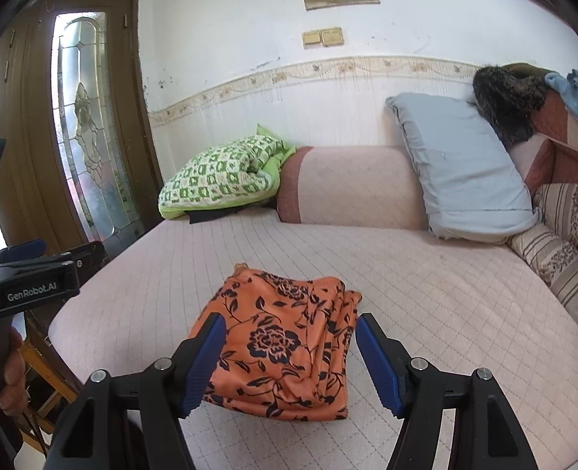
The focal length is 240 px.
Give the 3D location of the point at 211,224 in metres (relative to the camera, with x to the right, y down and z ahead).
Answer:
(-0.278, -0.041, 0.840)

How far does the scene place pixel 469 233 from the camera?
1.610 feet

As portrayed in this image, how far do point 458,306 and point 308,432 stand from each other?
0.35 m

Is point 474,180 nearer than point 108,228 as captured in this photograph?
Yes

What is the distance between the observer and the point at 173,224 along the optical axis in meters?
0.90

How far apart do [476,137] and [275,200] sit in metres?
0.76

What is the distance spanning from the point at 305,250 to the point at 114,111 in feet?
4.10

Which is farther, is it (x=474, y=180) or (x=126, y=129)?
(x=126, y=129)

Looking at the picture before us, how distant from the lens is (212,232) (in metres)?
0.79

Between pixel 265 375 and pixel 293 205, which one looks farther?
pixel 293 205

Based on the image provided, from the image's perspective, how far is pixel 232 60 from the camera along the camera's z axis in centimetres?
93.4

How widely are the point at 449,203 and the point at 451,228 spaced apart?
0.07 meters

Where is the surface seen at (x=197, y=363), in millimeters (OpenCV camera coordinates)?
(-34, 47, 75)

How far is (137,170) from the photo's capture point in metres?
1.15

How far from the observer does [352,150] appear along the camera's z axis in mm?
821

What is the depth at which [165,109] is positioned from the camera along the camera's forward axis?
117.2 cm

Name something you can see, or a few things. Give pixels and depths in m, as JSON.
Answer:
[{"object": "bed", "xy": [421, 289], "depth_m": 0.436}, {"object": "orange floral garment", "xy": [281, 343], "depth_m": 0.322}]

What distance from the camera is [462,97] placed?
0.67 m
